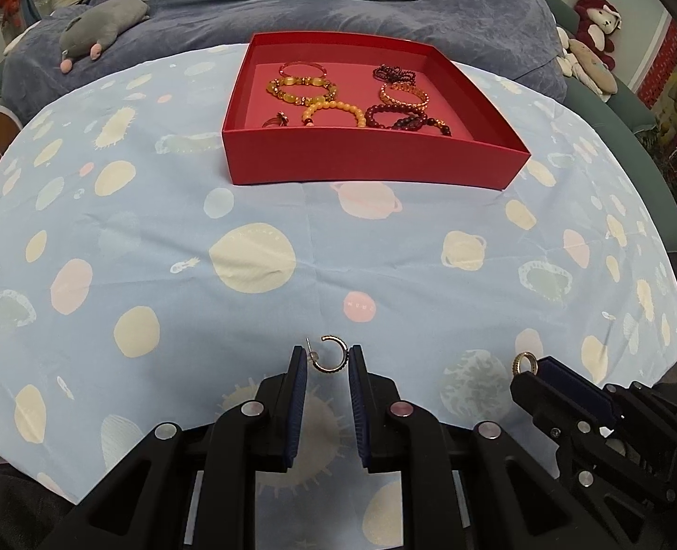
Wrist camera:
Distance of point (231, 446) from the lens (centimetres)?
Point (231, 446) sits about 6.1 centimetres away.
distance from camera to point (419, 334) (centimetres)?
That's 16.4 centimetres.
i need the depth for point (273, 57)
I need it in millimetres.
Around 289 millimetres.
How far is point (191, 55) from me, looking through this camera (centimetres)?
Close to 31.5 centimetres.
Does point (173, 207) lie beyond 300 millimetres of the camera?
no
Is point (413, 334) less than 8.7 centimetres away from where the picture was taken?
no
